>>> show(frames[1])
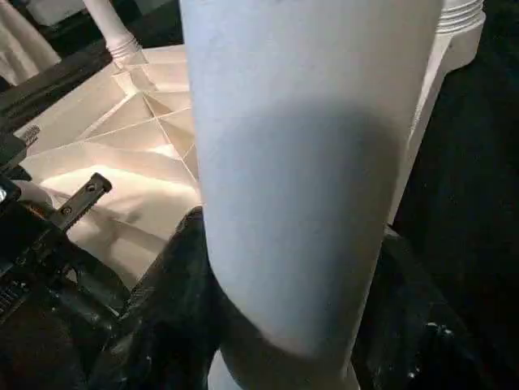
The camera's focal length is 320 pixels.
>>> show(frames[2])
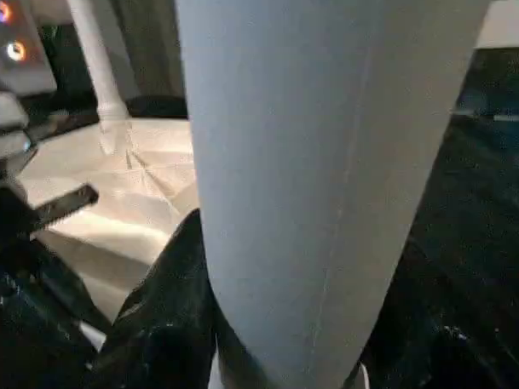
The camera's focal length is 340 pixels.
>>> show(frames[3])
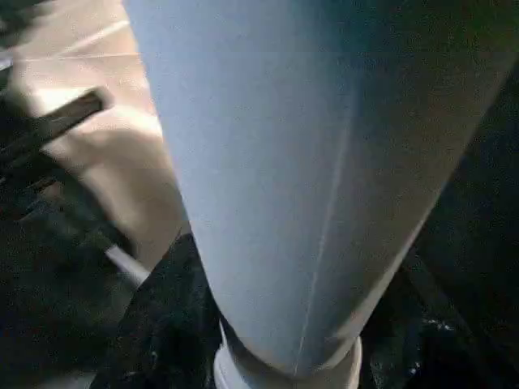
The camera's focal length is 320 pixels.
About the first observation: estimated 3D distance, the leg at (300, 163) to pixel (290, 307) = 3.1 cm
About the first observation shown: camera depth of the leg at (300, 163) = 4.9 cm
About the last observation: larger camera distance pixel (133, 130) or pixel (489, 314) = pixel (133, 130)
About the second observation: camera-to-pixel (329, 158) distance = 4.8 cm
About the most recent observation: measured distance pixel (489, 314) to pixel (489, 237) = 4.9 cm
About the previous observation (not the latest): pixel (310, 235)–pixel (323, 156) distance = 1.4 cm
